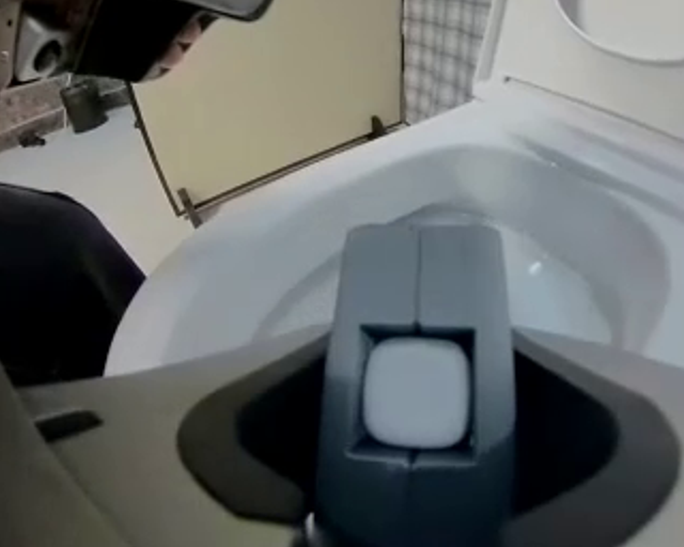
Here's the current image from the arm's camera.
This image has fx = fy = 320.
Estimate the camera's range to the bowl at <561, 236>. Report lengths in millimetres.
304
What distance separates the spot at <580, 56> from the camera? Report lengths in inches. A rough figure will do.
9
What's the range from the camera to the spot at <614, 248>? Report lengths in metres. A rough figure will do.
0.24
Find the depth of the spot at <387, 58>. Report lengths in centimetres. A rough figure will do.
95
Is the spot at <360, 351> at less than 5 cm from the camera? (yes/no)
no
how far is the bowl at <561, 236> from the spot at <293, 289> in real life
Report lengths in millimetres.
285
